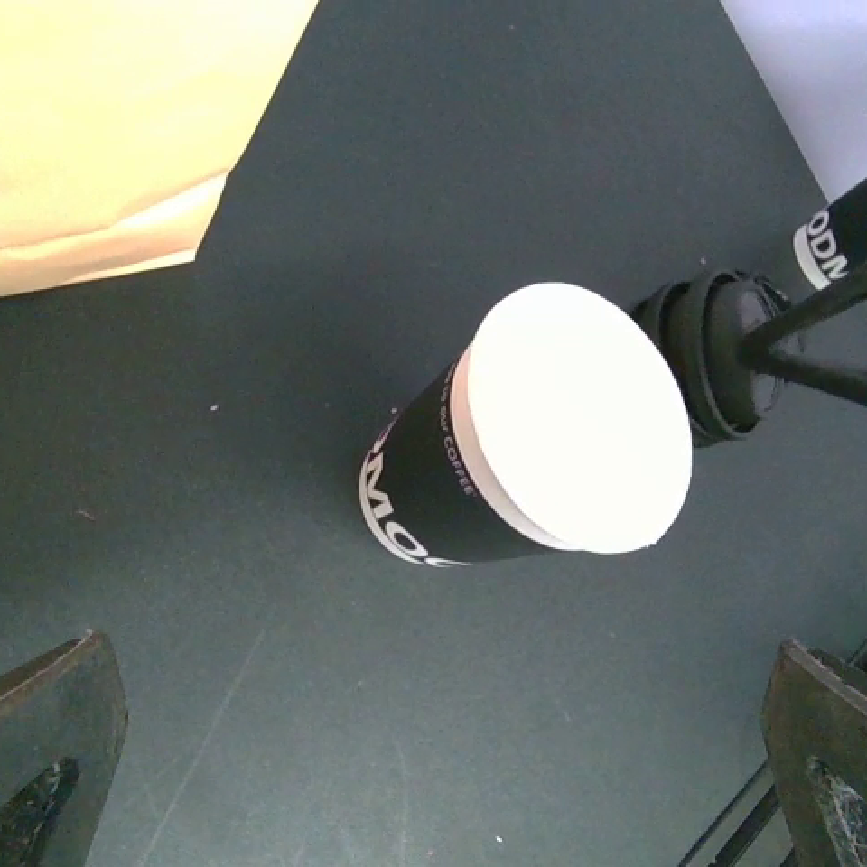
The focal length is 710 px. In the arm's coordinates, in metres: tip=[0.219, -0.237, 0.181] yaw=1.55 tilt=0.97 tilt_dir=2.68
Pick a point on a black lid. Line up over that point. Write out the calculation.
Black lid: pixel (683, 353)
Going straight down, the gripper lands at: (169, 711)
Gap right in the picture: about 0.199 m
Gap up in the picture: about 0.163 m
Picture right, in the arm's axes = (cos(yaw), sin(yaw)) = (cos(1.55), sin(1.55)) = (0.021, 1.000)
Picture up, in the arm's axes = (-sin(yaw), cos(yaw)) = (-1.000, 0.021)
Move = gap right * picture right + gap up * picture up = 0.199 * (0.021, 1.000) + 0.163 * (-1.000, 0.021) = (-0.159, 0.202) m
Goal = tip + move = (0.219, -0.237) + (-0.159, 0.202) = (0.060, -0.035) m
Length of the move = sqrt((-0.159)^2 + 0.202^2) = 0.257 m
Lined up already (within 0.02 m)? 0.257 >= 0.02, so no
